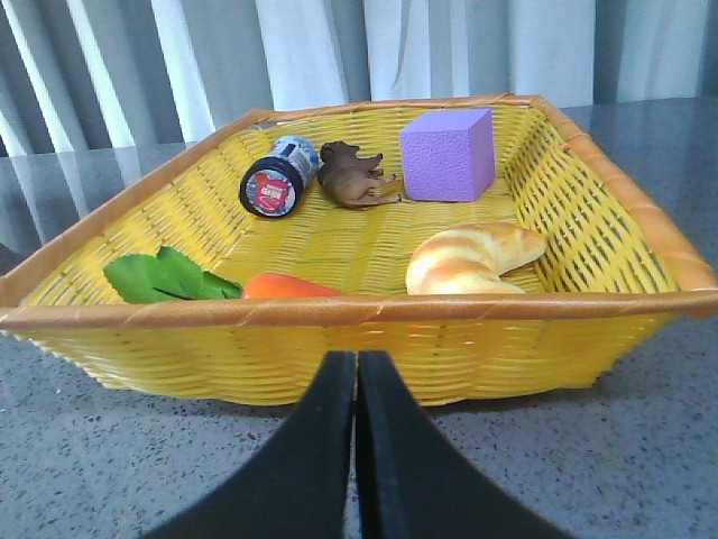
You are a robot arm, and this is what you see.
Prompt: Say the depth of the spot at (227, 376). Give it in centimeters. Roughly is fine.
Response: ~24cm

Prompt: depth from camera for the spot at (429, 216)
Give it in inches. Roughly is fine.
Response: ~17in

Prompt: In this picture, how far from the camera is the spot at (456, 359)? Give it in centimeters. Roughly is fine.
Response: ~22cm

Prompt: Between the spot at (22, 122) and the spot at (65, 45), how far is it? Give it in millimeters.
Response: ~133mm

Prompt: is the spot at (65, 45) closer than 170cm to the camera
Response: yes

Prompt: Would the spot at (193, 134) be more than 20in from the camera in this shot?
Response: yes

